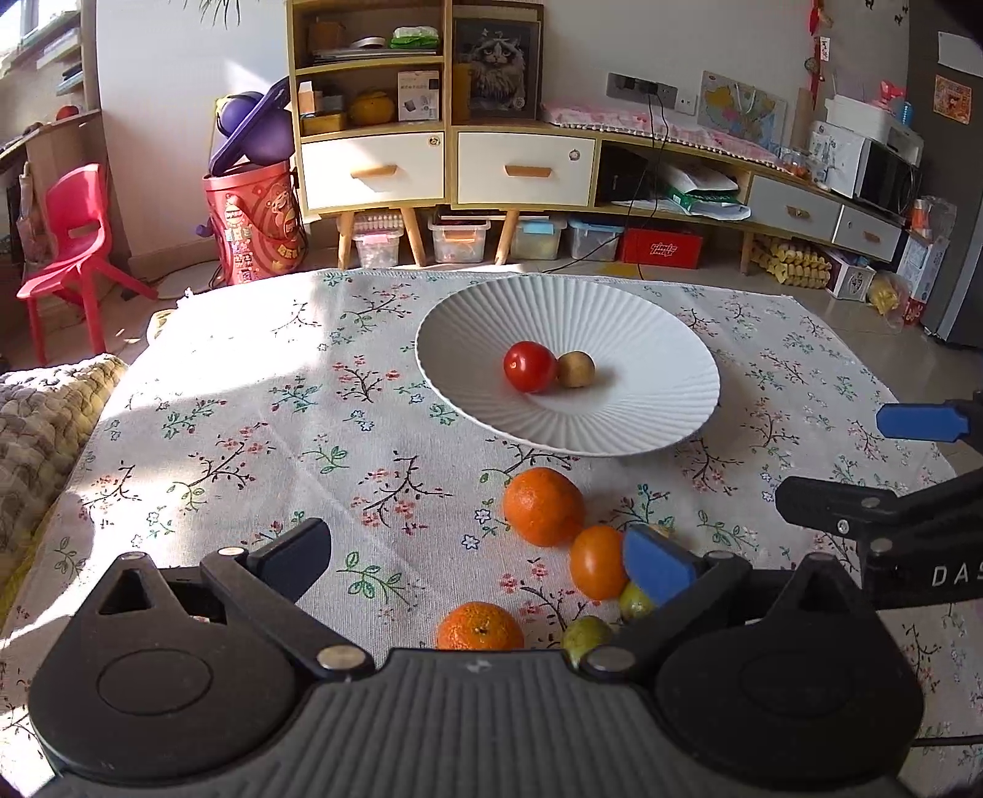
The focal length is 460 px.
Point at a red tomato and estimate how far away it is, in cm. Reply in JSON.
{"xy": [530, 364], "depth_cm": 30.0}
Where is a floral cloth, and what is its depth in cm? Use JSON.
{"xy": [278, 402], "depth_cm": 30.5}
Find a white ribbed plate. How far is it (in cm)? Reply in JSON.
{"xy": [657, 389], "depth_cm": 30.3}
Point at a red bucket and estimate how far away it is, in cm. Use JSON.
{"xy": [254, 212], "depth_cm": 101.3}
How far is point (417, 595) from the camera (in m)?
0.21
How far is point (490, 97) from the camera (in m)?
1.09
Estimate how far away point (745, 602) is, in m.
0.08
